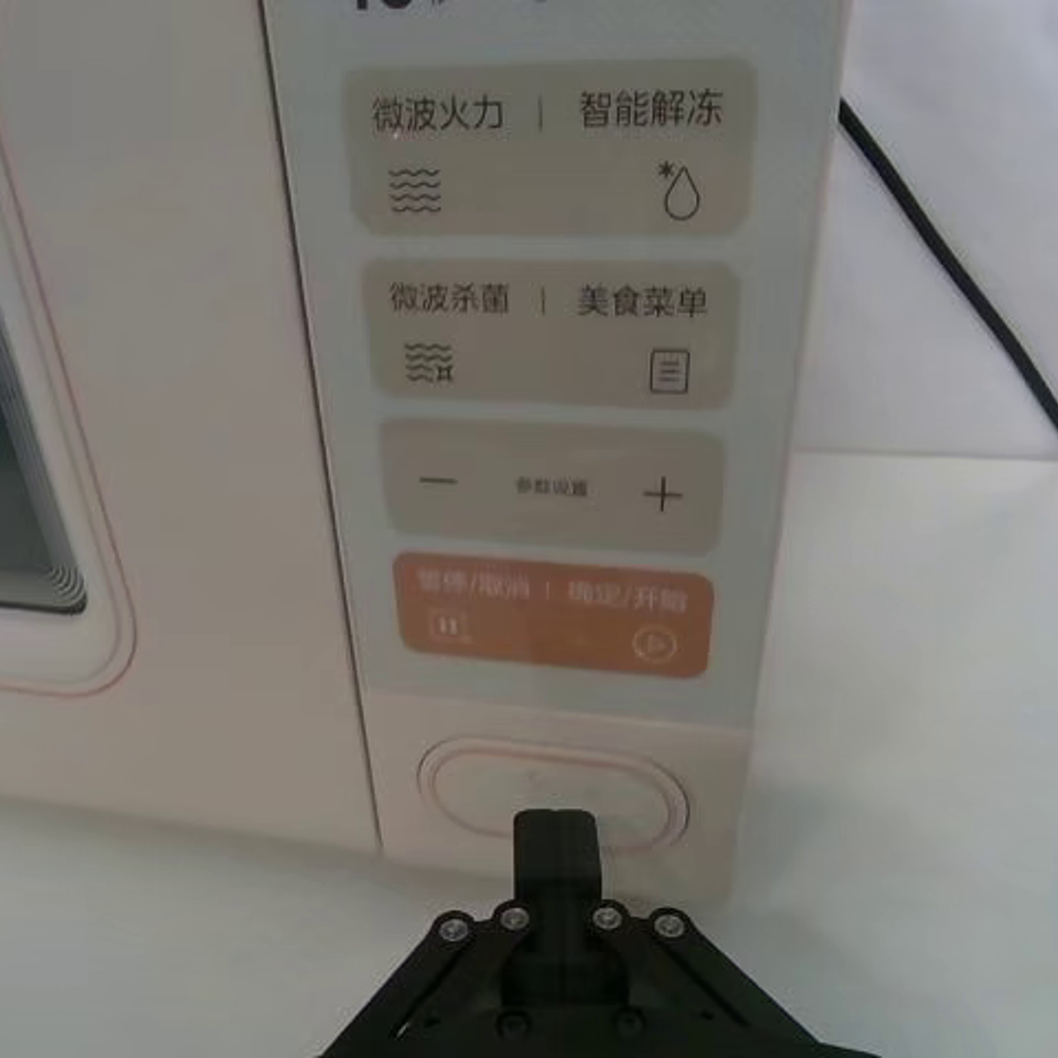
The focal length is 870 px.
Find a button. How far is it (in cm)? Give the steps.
Location: (479, 781)
Edge pixels: (418, 778), (685, 812)
Apparent size = sqrt((685 - 418)**2 + (812 - 778)**2) = 269 px
Real size ~ 5.8 cm
Depth = focal length * real size / apparent size = 870 * 5.8 / 269 = 18.8 cm
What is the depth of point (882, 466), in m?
0.43
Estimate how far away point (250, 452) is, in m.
0.16
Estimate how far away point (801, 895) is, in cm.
21.5
